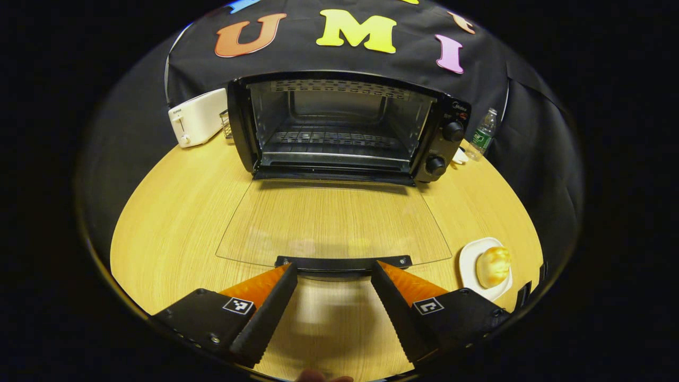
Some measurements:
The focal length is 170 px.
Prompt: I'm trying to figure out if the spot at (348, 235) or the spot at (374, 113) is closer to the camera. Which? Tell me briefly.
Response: Looks like the spot at (348, 235).

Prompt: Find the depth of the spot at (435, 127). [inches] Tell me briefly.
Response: 7.2 in or so.

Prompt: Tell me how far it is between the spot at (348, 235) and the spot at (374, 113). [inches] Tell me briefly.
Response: It comes to 13.1 in.

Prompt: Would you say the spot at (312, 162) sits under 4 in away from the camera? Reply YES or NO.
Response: NO.

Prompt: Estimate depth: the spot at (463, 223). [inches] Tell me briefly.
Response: About 8.8 in.

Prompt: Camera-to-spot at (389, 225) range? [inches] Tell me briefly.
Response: Looks like 8.5 in.

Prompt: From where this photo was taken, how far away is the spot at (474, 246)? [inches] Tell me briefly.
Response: About 7.3 in from the camera.

